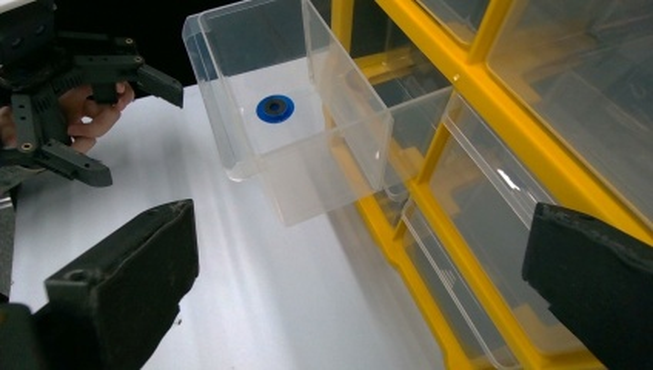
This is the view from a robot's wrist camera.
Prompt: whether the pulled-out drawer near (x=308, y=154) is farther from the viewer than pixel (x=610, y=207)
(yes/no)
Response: yes

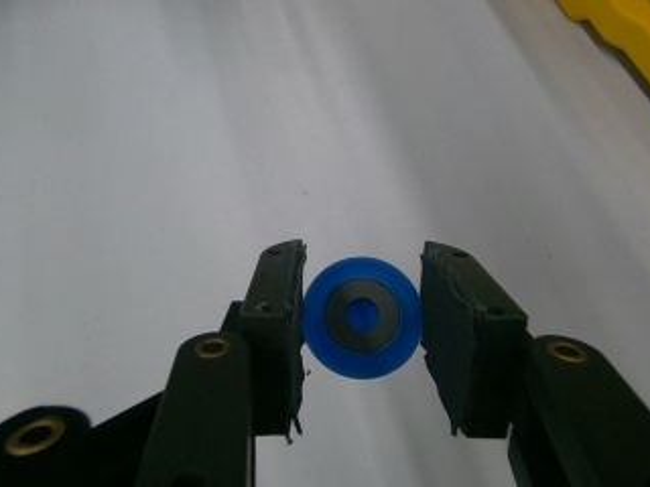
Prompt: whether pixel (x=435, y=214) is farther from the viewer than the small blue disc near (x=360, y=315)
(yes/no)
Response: yes

